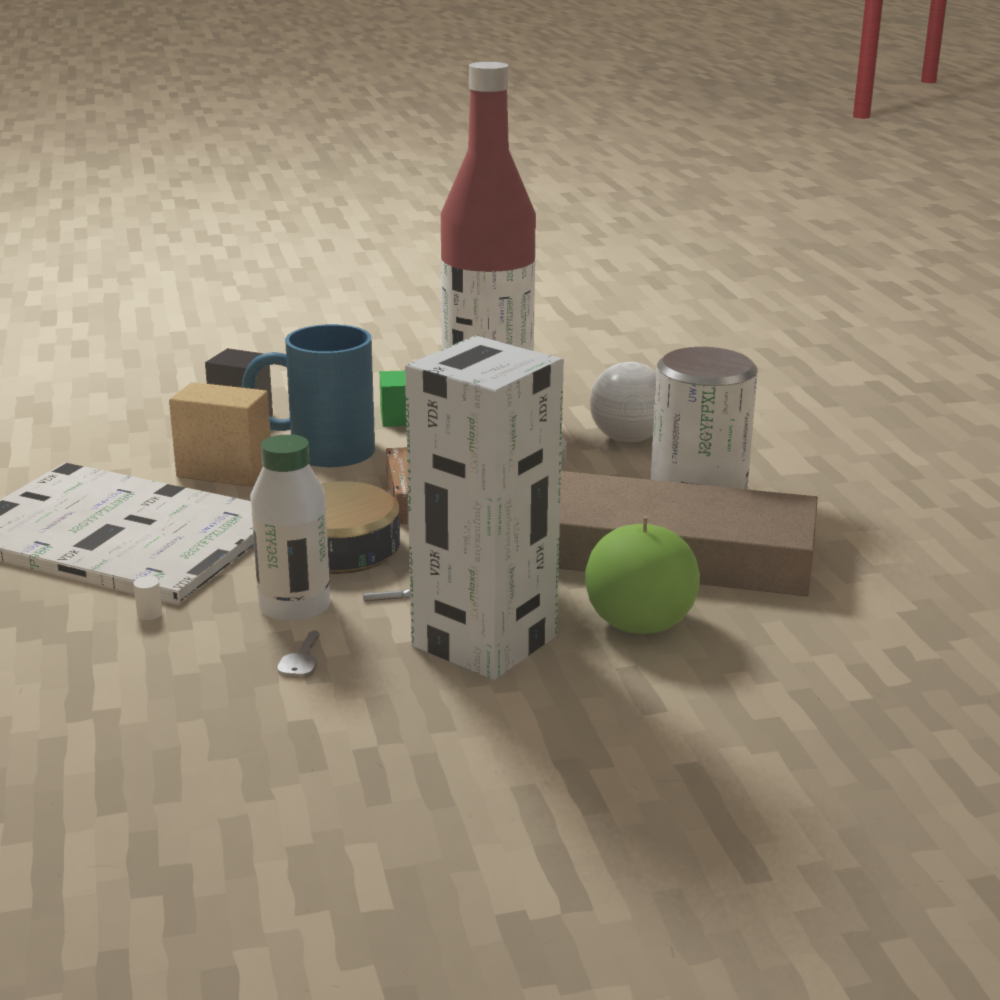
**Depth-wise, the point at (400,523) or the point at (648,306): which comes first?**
The point at (400,523)

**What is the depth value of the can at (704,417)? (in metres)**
1.087 m

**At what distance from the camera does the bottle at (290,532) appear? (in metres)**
0.952 m

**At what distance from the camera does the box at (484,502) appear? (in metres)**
0.869 m

